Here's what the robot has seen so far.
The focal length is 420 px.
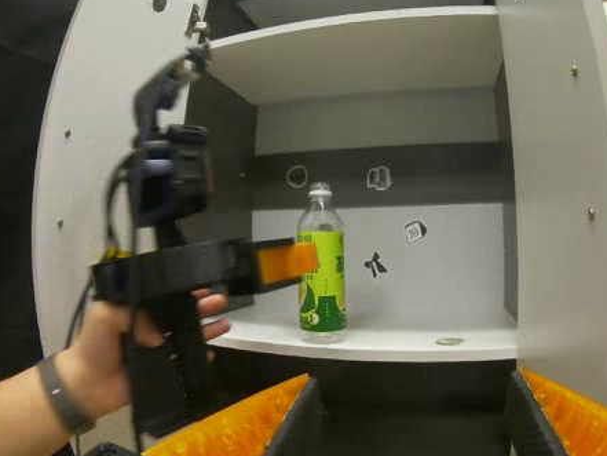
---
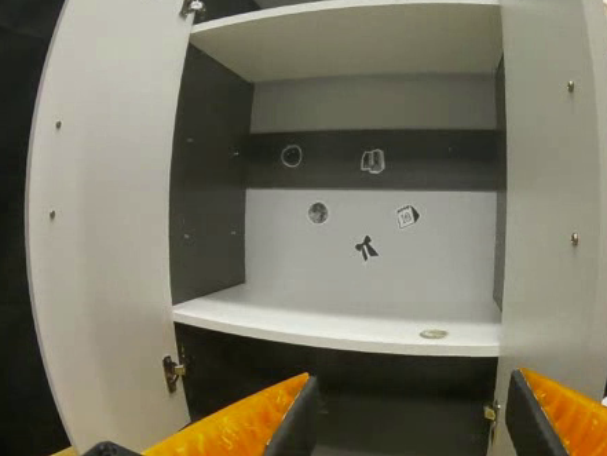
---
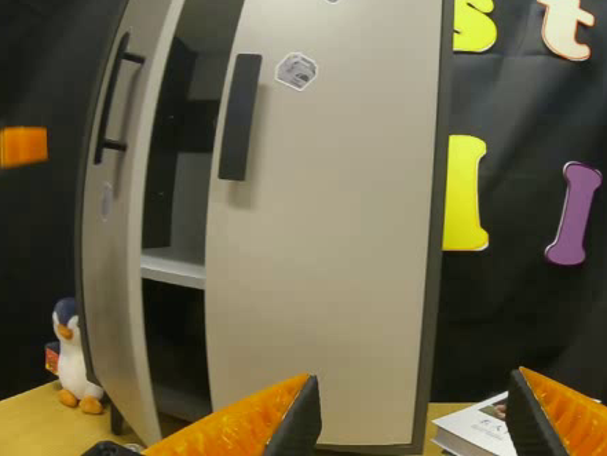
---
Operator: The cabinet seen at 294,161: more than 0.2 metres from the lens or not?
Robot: Yes.
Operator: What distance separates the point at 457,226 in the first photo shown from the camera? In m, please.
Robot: 0.74 metres.
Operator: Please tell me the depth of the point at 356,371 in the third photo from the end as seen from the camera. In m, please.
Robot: 0.71 metres.
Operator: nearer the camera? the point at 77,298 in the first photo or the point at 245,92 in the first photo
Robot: The point at 77,298 in the first photo.
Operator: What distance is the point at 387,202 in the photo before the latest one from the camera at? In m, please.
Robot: 0.79 metres.
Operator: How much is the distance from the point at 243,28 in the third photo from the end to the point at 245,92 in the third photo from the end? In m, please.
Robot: 0.15 metres.
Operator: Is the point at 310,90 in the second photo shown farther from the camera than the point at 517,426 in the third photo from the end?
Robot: Yes.
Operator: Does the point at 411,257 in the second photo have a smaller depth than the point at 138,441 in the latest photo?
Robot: No.
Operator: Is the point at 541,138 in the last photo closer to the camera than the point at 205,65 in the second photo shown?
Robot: No.
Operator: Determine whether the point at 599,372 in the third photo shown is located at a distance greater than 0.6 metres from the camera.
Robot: Yes.
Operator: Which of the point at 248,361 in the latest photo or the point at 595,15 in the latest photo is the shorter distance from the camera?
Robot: The point at 248,361 in the latest photo.
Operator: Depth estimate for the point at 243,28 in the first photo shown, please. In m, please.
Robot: 0.71 metres.
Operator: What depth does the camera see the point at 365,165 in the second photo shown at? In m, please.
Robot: 0.79 metres.
